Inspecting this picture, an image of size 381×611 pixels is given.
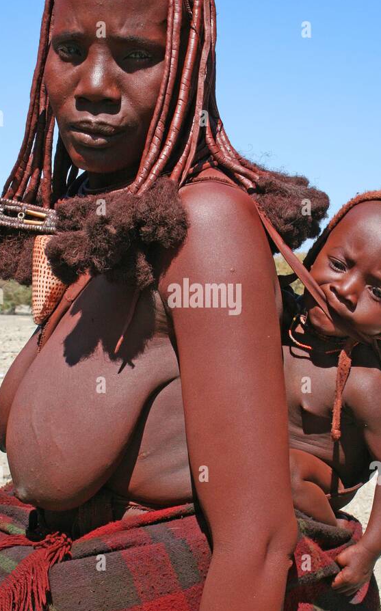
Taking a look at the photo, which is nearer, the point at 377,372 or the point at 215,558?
the point at 215,558

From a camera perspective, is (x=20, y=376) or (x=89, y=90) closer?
(x=89, y=90)

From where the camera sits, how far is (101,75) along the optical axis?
5.06 feet

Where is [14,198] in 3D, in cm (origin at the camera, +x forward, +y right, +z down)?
(200, -43, -26)

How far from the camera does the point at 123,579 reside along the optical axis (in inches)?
58.8

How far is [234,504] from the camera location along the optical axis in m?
1.35

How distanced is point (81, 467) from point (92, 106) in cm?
69

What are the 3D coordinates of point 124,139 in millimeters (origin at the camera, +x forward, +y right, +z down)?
(1596, -130, -325)

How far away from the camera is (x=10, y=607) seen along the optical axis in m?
1.48

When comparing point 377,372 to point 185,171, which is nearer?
point 185,171

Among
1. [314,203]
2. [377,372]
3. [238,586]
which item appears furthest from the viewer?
[377,372]

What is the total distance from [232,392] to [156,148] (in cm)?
50

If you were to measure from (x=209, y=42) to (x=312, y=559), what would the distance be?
1.06 meters

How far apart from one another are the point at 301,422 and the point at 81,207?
971mm

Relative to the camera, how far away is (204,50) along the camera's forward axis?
5.28ft

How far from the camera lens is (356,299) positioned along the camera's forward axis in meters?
2.06

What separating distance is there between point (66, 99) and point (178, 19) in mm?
268

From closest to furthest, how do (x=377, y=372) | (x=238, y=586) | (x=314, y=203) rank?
(x=238, y=586) < (x=314, y=203) < (x=377, y=372)

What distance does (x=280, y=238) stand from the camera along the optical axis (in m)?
1.56

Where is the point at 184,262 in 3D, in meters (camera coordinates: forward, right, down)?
(1.39, -0.01, -0.07)

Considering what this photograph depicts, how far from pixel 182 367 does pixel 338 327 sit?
76cm

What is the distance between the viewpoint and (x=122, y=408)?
4.94 feet

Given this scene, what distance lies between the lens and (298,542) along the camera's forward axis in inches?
63.7
